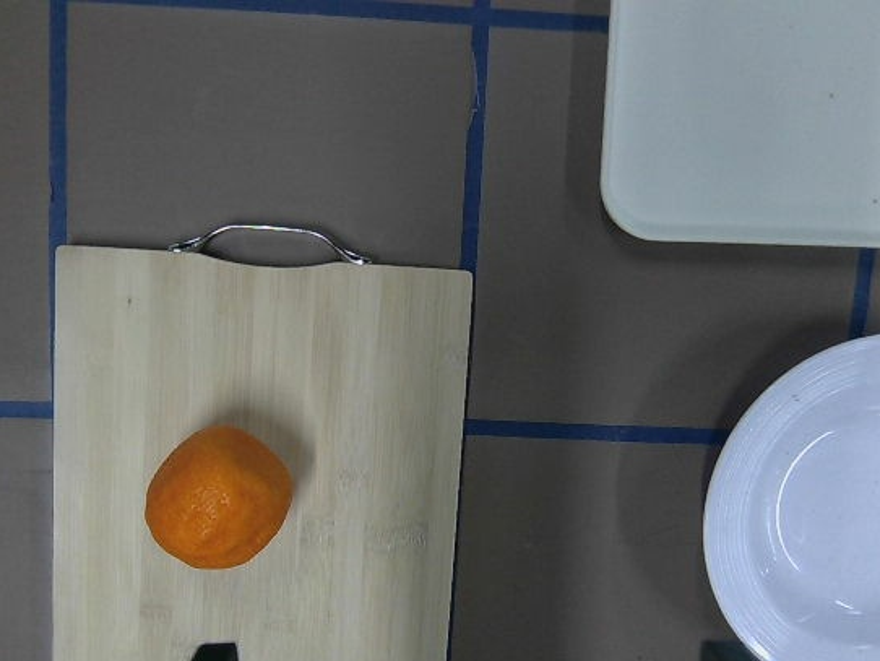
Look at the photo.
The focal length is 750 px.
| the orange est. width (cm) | 7.6 |
